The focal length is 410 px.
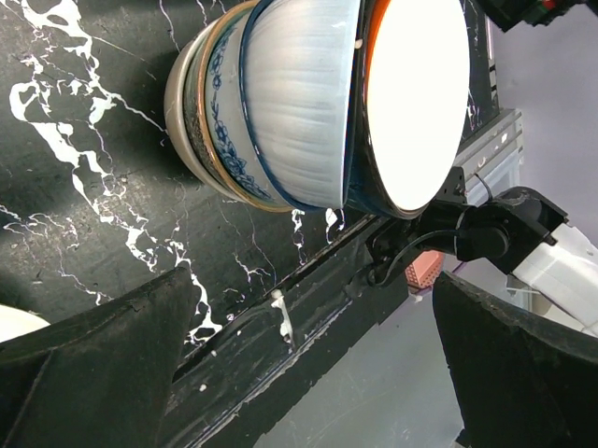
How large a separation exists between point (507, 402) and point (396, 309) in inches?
16.90

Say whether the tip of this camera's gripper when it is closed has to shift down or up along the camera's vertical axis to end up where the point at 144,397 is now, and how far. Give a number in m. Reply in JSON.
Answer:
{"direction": "down", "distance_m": 0.027}

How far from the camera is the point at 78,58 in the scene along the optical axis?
242 millimetres

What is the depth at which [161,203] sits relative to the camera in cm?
28.8

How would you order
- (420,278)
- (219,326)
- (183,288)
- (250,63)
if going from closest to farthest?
1. (183,288)
2. (250,63)
3. (219,326)
4. (420,278)

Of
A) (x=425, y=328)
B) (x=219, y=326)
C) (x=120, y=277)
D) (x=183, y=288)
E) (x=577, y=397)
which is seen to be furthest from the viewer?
(x=425, y=328)

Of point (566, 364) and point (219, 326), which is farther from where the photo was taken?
point (219, 326)

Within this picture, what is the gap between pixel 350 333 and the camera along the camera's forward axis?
1.486 feet

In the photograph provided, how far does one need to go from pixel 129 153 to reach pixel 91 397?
0.213m

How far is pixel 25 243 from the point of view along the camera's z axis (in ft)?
0.788

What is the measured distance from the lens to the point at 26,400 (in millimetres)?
66

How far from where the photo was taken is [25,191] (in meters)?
0.236

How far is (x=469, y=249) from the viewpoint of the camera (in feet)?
1.367

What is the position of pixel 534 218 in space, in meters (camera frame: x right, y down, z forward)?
(0.230, -0.005, 0.381)

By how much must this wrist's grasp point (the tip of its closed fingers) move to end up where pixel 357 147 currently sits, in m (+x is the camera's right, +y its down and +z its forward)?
(0.021, -0.052, 0.026)

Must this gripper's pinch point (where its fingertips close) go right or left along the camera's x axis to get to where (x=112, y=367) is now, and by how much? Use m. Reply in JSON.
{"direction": "left", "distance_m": 0.047}

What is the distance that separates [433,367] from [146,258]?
1.587ft

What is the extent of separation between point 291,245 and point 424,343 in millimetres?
312

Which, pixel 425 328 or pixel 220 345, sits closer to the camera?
pixel 220 345

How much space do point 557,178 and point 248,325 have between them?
0.566 metres

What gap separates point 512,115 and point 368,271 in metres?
0.382

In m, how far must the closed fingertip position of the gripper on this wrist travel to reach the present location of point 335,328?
0.302

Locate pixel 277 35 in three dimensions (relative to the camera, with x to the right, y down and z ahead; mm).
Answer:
(-9, -80, 173)

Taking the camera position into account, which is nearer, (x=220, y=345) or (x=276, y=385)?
(x=220, y=345)

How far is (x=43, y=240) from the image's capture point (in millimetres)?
245

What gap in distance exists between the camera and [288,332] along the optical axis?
39.0 cm

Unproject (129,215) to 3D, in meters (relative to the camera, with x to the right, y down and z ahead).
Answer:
(-0.113, -0.006, 0.276)
